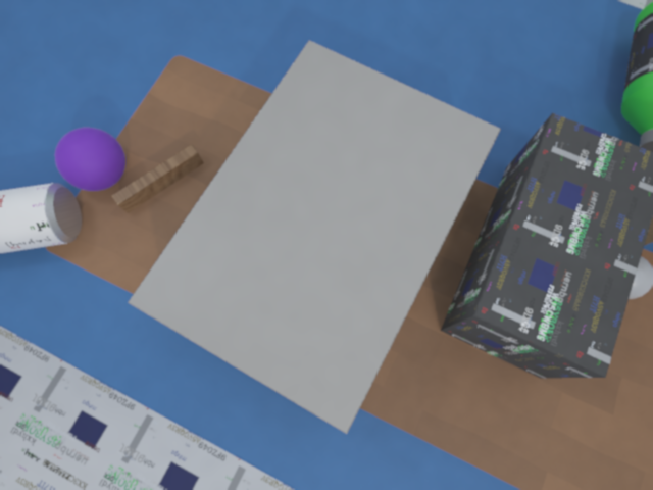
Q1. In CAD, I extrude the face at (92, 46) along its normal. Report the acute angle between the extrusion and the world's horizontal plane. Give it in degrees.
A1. ~90 deg.

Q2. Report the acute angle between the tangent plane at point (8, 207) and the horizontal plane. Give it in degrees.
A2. ~1 deg.

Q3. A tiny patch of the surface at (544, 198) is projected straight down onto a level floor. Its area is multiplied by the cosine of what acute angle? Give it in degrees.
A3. ~0 deg.

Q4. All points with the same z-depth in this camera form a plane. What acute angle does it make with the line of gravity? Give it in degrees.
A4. ~73 deg.

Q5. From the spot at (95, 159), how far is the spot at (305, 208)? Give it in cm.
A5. ~20 centimeters.

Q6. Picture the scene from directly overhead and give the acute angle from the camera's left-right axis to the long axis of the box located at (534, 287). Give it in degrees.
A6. ~64 deg.

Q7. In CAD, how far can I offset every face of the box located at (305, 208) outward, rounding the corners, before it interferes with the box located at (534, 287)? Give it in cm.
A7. ~3 centimeters.

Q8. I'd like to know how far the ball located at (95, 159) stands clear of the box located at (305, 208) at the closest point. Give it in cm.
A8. ~11 centimeters.

